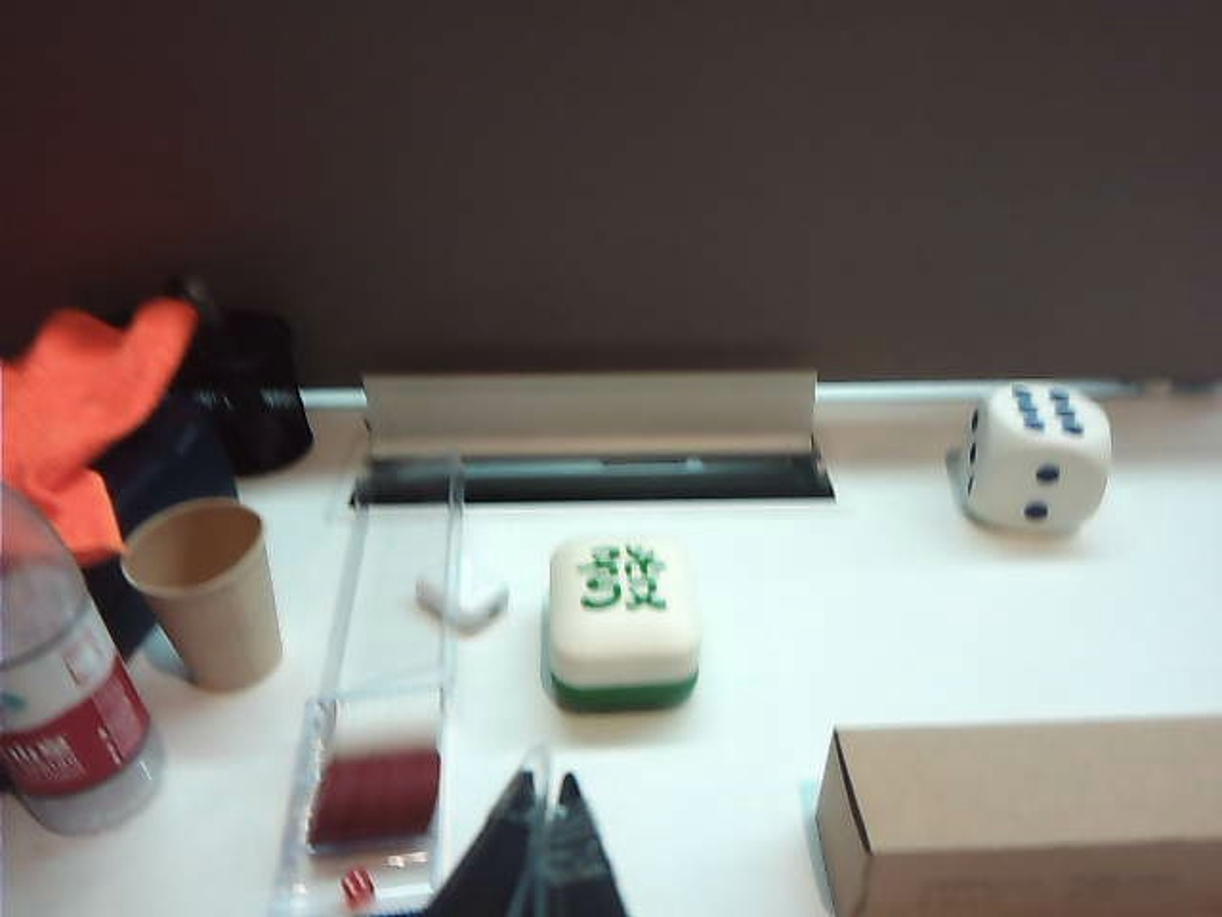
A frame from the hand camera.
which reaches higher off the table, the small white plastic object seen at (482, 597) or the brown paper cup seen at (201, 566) the brown paper cup
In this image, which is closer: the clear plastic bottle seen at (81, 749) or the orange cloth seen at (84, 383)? the clear plastic bottle
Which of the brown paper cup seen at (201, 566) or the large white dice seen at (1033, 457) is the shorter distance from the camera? the brown paper cup
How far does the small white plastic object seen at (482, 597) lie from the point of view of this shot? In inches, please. 21.8 inches
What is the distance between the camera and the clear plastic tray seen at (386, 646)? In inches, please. 21.5 inches
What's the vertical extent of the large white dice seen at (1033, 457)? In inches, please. 3.3 inches
